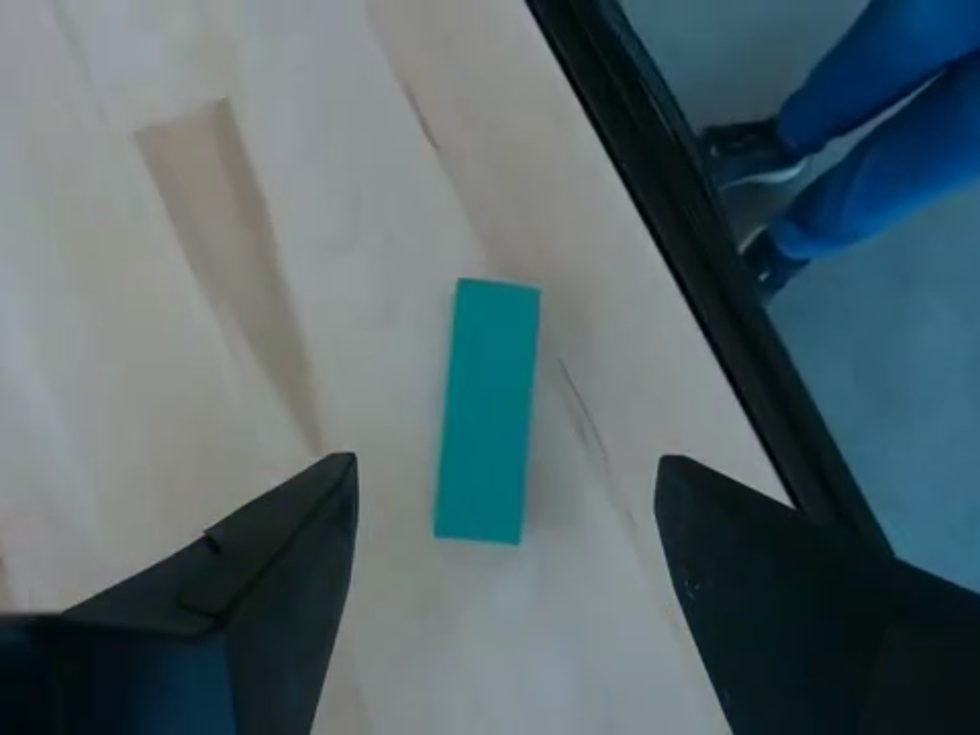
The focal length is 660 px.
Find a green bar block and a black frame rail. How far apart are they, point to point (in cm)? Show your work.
Green bar block: pixel (486, 411), depth ≈ 18.7 cm
Black frame rail: pixel (678, 225), depth ≈ 21.3 cm
Difference across the image ≈ 8.6 cm
Depth difference = 21.3 − 18.7 = 2.6 cm
Straight-line distance = √(difference across the image² + depth difference²) = √(8.6² + 2.6²) = 9.0 cm
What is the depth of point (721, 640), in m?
0.086
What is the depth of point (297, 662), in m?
0.077
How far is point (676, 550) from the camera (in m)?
0.098
